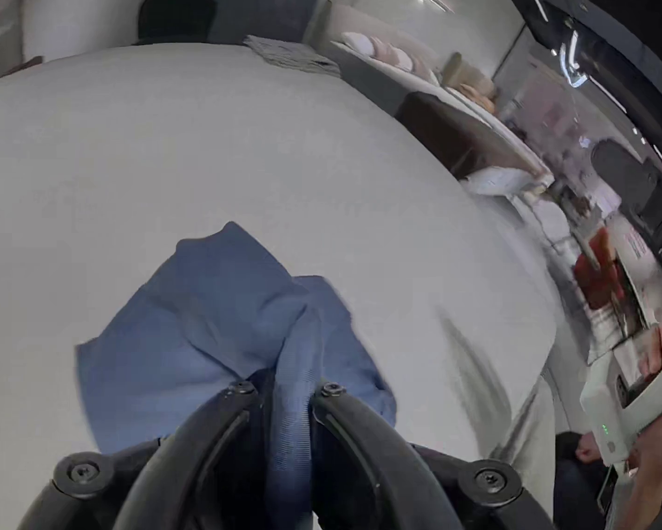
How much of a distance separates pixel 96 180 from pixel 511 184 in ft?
9.27

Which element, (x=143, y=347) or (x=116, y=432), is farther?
(x=143, y=347)

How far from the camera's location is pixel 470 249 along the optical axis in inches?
18.41

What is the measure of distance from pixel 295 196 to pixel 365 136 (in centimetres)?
33.6

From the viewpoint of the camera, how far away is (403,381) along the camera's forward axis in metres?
0.25

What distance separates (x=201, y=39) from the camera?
1019 millimetres

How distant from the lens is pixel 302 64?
77.7 centimetres

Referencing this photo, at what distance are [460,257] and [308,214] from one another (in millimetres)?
280

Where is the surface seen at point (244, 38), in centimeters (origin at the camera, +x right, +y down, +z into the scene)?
(-75.2, -221.2, 183.8)

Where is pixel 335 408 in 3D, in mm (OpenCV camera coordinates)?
(2, 47, 79)

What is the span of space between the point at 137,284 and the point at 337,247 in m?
0.23

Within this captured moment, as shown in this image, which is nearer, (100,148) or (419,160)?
(100,148)

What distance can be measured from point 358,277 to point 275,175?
7.35 inches

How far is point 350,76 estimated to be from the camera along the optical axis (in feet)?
6.38

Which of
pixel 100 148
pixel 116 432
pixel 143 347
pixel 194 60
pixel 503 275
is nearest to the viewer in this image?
pixel 116 432

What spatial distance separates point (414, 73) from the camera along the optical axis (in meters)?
2.40

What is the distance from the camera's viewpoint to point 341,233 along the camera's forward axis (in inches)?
13.31

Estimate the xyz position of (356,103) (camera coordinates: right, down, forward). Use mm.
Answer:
(93, -498, 722)

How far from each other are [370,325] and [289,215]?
16.3cm

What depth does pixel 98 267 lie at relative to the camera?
18.3 centimetres

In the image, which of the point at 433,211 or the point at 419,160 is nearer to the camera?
the point at 433,211

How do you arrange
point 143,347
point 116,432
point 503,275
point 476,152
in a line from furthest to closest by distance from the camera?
1. point 476,152
2. point 503,275
3. point 143,347
4. point 116,432

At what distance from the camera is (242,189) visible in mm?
314
